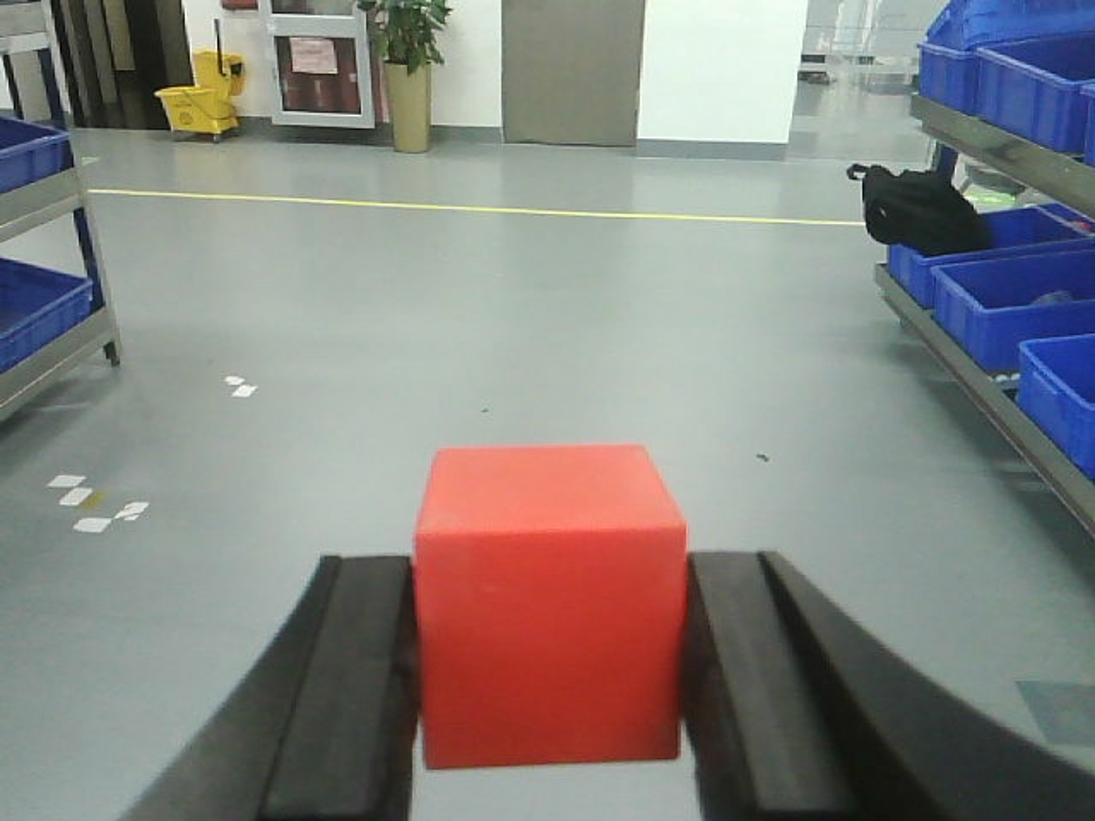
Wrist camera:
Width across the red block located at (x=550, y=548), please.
3.5 centimetres.
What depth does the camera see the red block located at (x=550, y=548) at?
11.1 centimetres.
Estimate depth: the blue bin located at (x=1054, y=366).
173.7 centimetres.
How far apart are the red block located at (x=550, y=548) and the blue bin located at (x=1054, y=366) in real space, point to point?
192.5 centimetres.
